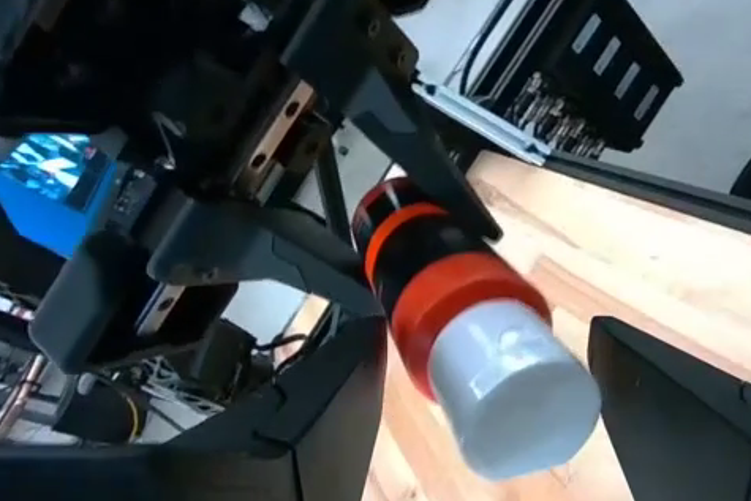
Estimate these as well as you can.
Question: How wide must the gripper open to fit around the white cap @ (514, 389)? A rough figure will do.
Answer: 23 mm

